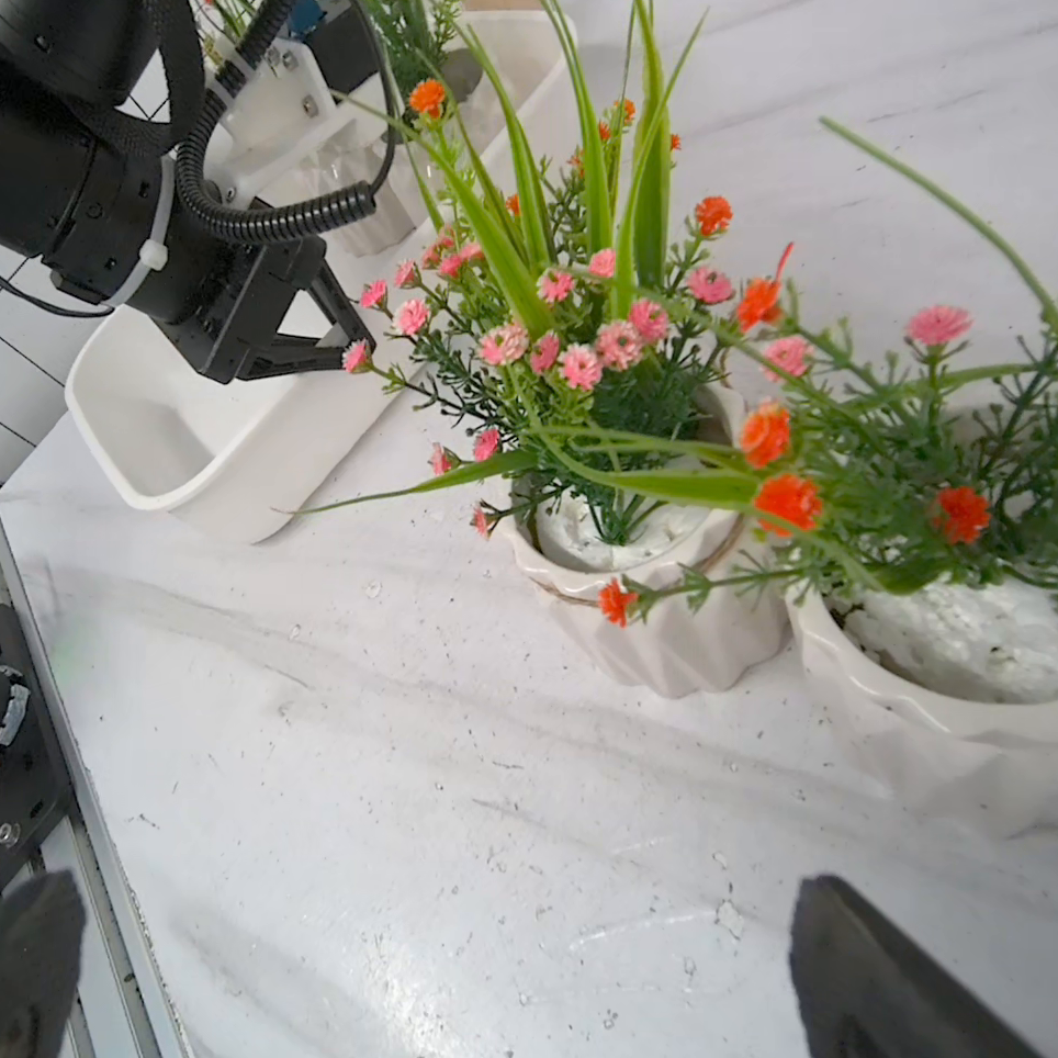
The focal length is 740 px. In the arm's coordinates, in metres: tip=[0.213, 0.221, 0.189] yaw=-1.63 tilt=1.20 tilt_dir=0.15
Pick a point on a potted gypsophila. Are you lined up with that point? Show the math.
Potted gypsophila: pixel (985, 510)
Spot straight below the gripper: (716, 1041)
Offset right in the image ≈ 0.087 m
Offset up in the image ≈ 0.063 m
Image right, in the arm's axes = (cos(yaw), sin(yaw)) = (cos(-1.63), sin(-1.63)) = (-0.059, -0.998)
Image up, in the arm's axes = (-sin(yaw), cos(yaw)) = (0.998, -0.059)
Move = offset right * image right + offset up * image up = 0.087 * (-0.059, -0.998) + 0.063 * (0.998, -0.059) = (0.058, -0.091) m
Target = tip + move = (0.213, 0.221) + (0.058, -0.091) = (0.271, 0.130) m
Length of the move = sqrt(0.058^2 + (-0.091)^2) = 0.108 m
Lined up (within 0.02 m)? 0.108 >= 0.02, so no
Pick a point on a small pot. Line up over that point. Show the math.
Small pot: pixel (992, 766)
Spot straight below the gripper: (716, 1041)
Offset right in the image ≈ 0.083 m
Offset up in the image ≈ 0.040 m
Image right, in the arm's axes = (cos(yaw), sin(yaw)) = (cos(-1.63), sin(-1.63)) = (-0.059, -0.998)
Image up, in the arm's axes = (-sin(yaw), cos(yaw)) = (0.998, -0.059)
Move = offset right * image right + offset up * image up = 0.083 * (-0.059, -0.998) + 0.040 * (0.998, -0.059) = (0.035, -0.085) m
Target = tip + move = (0.213, 0.221) + (0.035, -0.085) = (0.248, 0.136) m
Length of the move = sqrt(0.035^2 + (-0.085)^2) = 0.092 m
Lined up before moving (within 0.02 m)? 0.092 >= 0.02, so no
